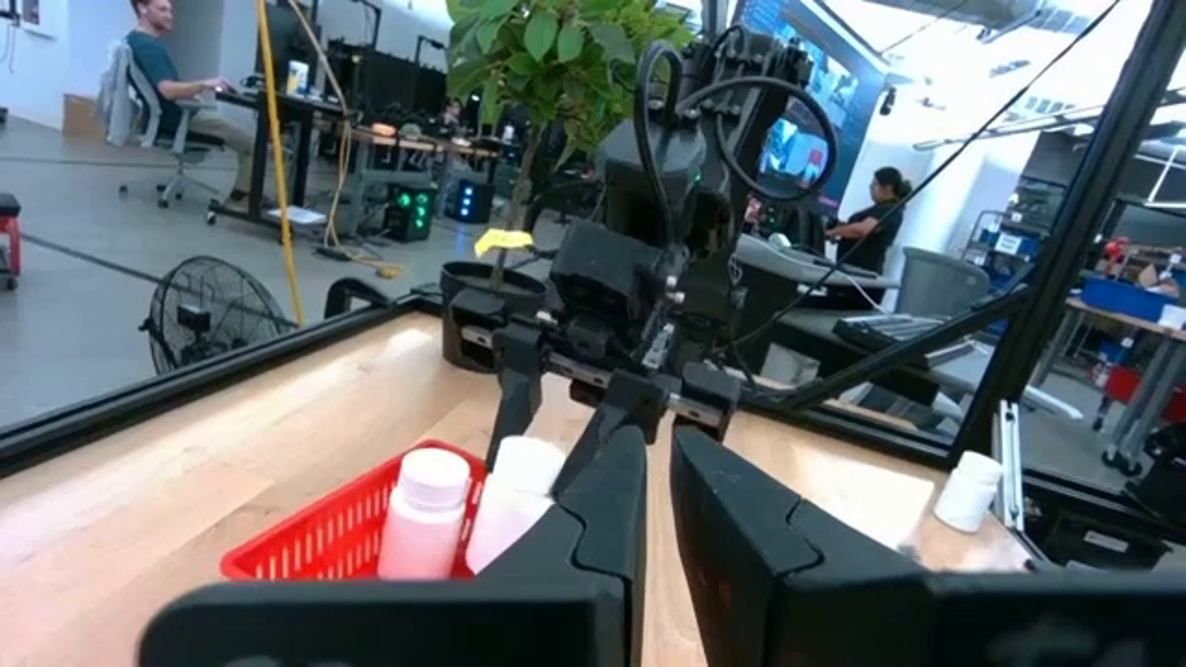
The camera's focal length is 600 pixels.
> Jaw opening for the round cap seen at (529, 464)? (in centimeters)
3 centimeters
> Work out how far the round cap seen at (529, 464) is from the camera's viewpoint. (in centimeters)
31 centimeters
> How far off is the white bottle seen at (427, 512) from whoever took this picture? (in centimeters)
31 centimeters
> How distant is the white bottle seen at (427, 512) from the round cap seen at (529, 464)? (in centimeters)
6 centimeters
